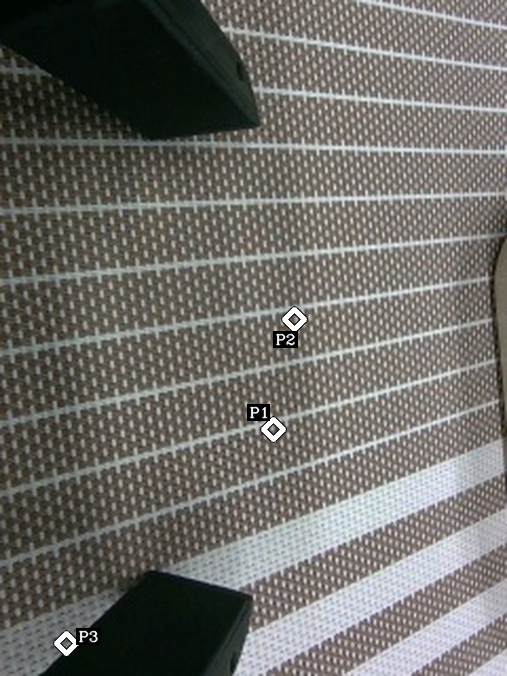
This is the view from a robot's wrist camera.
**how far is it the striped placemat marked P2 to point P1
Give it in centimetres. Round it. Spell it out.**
Three centimetres

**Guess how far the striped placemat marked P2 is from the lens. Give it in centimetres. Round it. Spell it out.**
Eleven centimetres

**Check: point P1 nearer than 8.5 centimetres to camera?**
No

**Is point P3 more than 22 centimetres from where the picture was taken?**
No

